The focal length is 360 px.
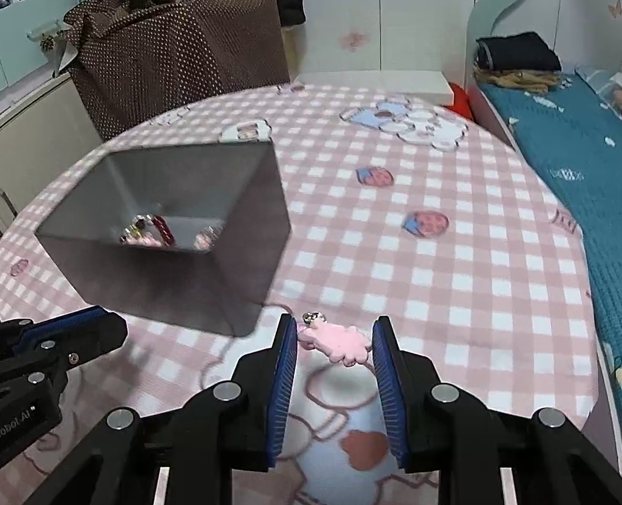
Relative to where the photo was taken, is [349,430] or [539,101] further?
[539,101]

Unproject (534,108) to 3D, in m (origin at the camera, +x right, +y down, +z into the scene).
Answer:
(0.725, -0.467, 0.931)

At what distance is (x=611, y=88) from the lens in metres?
0.92

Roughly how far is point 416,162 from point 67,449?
13.02 inches

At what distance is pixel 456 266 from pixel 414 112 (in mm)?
222

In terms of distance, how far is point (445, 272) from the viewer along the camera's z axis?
203 mm

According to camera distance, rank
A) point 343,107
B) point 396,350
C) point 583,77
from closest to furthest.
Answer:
point 396,350 → point 343,107 → point 583,77

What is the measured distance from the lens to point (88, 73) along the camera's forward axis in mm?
799

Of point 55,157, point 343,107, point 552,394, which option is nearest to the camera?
point 552,394

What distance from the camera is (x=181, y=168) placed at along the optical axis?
8.75 inches

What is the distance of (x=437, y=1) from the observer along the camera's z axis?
1.10m

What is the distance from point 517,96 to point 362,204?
111.5cm

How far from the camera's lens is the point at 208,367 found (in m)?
0.18

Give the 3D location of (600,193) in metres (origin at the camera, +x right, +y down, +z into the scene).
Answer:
(0.676, -0.131, 0.627)

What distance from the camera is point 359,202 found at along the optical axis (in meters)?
0.26

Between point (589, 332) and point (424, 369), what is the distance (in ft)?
0.46

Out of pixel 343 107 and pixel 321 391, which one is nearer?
pixel 321 391

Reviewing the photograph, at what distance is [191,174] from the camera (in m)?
0.22

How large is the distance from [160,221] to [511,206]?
270 mm

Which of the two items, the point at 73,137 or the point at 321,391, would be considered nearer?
the point at 321,391

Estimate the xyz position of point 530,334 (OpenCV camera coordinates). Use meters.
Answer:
(0.117, 0.046, 0.163)

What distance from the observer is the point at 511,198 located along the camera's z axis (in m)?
0.24

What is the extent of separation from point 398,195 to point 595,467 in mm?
231
